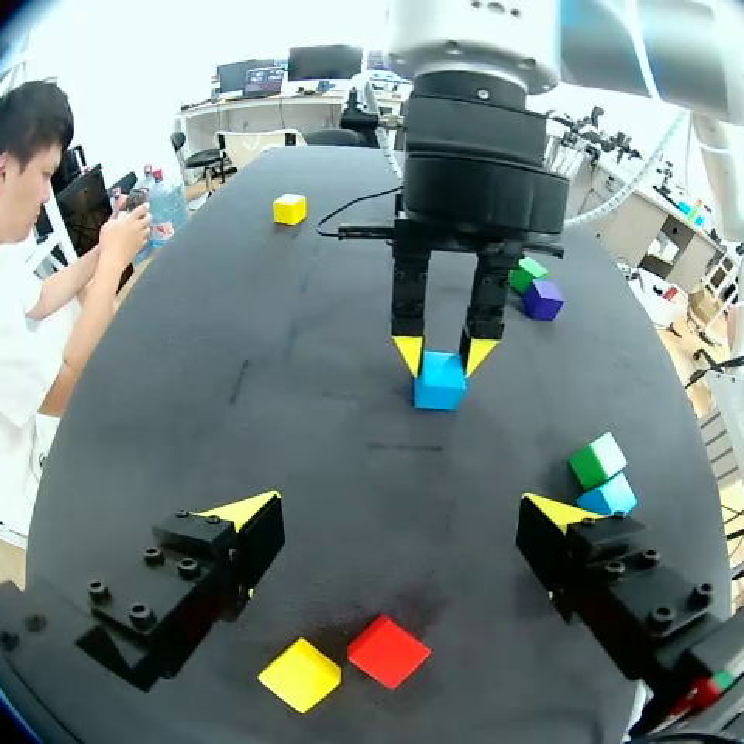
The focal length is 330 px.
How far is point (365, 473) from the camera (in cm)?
20.6
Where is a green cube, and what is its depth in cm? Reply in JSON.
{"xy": [595, 464], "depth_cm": 20.3}
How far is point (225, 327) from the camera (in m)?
0.256
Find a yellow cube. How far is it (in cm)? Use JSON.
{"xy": [289, 208], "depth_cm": 34.3}
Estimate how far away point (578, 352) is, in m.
0.302
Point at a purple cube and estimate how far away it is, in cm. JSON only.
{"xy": [541, 301], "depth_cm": 29.8}
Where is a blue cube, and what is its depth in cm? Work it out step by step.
Location: (440, 383)
Endpoints: (440, 352), (440, 409)
Span in pixels = 409 - 352 = 57 px
Actual span ≈ 4.1 cm
Depth = focal length × actual span / span in pixels = 330 × 4.1 / 57 = 23.7 cm
